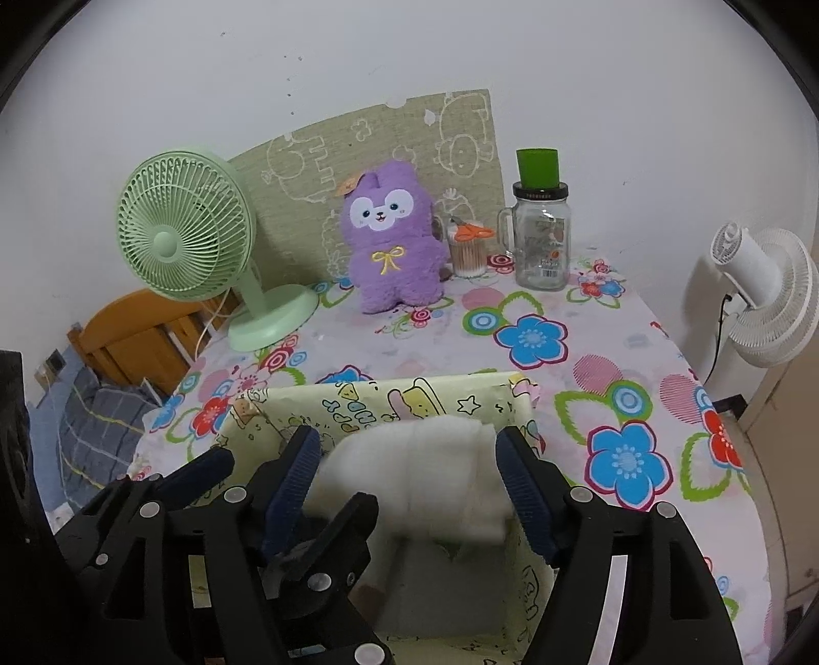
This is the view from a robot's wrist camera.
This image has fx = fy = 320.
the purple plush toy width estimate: 0.117 m
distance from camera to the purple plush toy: 0.393 m
